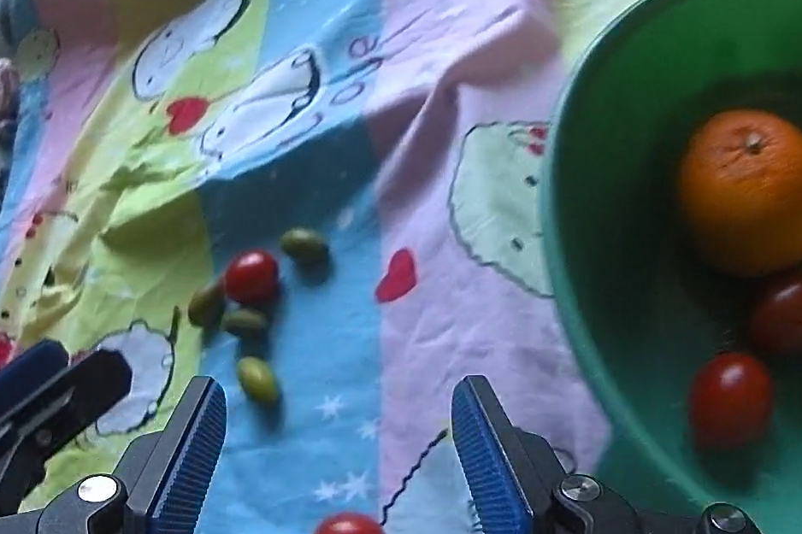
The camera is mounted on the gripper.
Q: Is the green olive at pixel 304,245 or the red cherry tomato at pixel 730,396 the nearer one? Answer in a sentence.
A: That would be the red cherry tomato.
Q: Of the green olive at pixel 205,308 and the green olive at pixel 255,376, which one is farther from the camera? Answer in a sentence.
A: I'd go with the green olive at pixel 205,308.
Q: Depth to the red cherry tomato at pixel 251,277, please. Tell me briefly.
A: Maybe 27.9 cm.
